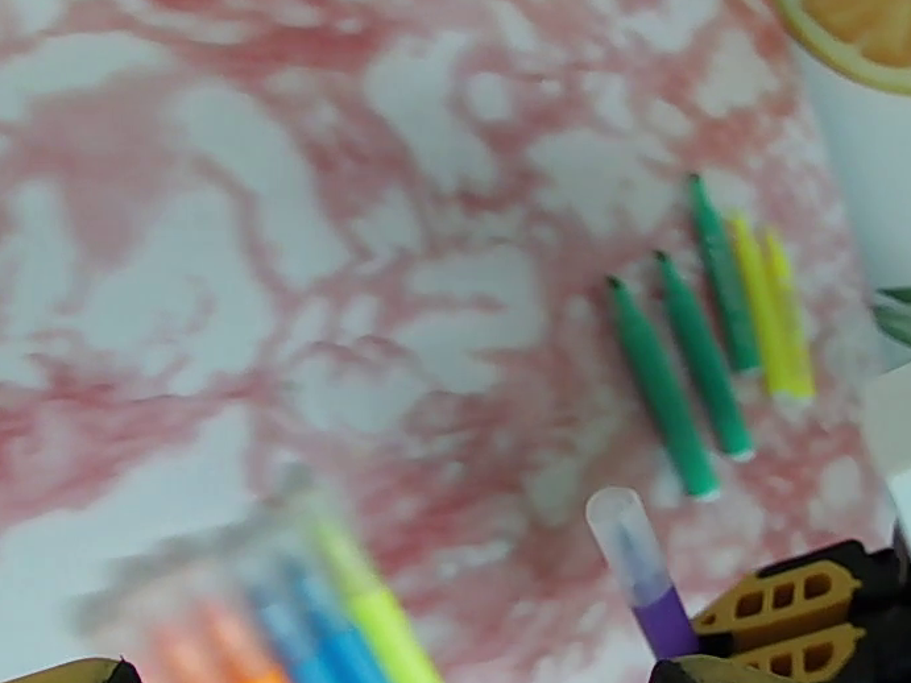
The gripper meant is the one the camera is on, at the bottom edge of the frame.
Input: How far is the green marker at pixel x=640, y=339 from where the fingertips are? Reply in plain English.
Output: I'd put it at 33.3 centimetres.
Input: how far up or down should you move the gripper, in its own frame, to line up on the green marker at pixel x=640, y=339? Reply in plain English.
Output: You'd move 13.0 centimetres down.
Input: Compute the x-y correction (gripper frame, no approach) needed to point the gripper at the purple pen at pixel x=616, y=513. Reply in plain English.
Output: The gripper should go 7.1 centimetres right and 8.1 centimetres down.
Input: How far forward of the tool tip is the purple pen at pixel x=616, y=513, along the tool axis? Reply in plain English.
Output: Around 11.1 centimetres to go.
